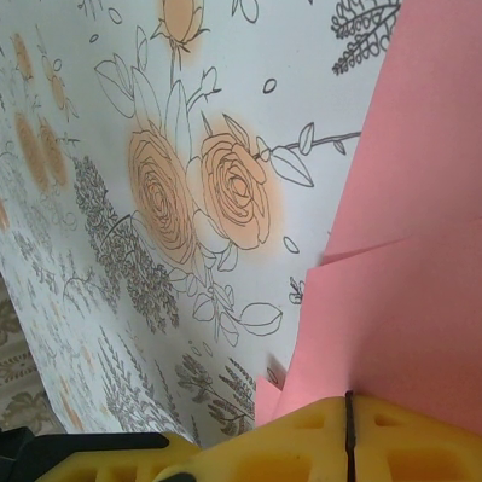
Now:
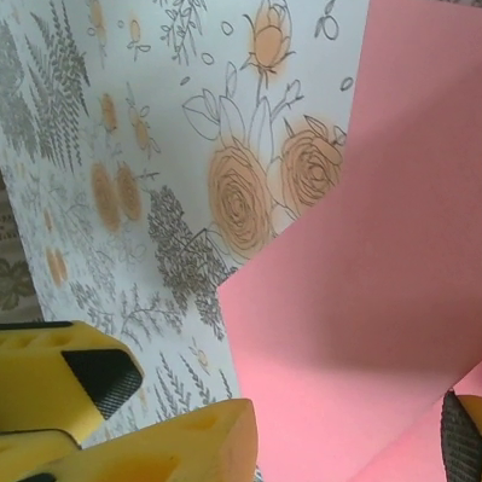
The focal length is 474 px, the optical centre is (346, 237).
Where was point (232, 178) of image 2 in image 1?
[151, 167]
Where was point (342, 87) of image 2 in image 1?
[265, 89]
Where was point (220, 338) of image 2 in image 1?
[153, 331]
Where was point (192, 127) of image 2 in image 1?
[107, 97]
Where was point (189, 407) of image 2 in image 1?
[130, 385]
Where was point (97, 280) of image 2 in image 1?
[35, 236]
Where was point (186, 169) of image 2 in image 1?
[105, 144]
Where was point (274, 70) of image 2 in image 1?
[188, 48]
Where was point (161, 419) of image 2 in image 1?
[107, 387]
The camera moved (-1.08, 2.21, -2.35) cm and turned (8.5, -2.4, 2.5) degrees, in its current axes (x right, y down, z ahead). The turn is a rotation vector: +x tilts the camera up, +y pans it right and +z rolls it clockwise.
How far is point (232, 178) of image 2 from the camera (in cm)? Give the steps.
In image 1: (151, 167)
Lens distortion: small
Without the rotation = (151, 167) rotated by (-8.5, 2.4, -2.5) degrees = (174, 246)
Parallax in y = 246 − 178 = 68 px
Pixels from centre = 246 − 237 = 9 px
Depth = (focal length × move down − pixels from centre × move ahead) ÷ parallax = (474 × 2.21 − 9 × (-2.35)) ÷ 68 = (1047.54 − (-21.15)) ÷ 68 = 1068.69 ÷ 68 = 15.7 cm
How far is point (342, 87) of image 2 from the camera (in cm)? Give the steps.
In image 1: (265, 89)
Lens distortion: small
Without the rotation = (265, 89) rotated by (-8.5, 2.4, -2.5) degrees = (283, 167)
Parallax in y = 167 − 87 = 80 px
Pixels from centre = 167 − 237 = -70 px
Depth = (focal length × move down − pixels from centre × move ahead) ÷ parallax = (474 × 2.21 − (-70) × (-2.35)) ÷ 80 = (1047.54 − 164.5) ÷ 80 = 883.04 ÷ 80 = 11.0 cm
